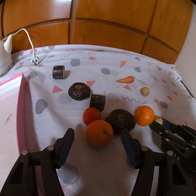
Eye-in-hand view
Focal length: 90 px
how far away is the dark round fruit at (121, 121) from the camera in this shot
Approx. 13.9 centimeters.

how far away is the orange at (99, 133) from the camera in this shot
Approx. 11.0 centimeters.

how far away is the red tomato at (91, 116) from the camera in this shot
Approx. 13.9 centimeters.

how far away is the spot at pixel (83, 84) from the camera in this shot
Approx. 18.8 centimeters.

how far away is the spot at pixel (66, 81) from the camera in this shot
Approx. 22.1 centimeters.

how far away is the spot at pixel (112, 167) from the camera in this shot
Approx. 10.5 centimeters.

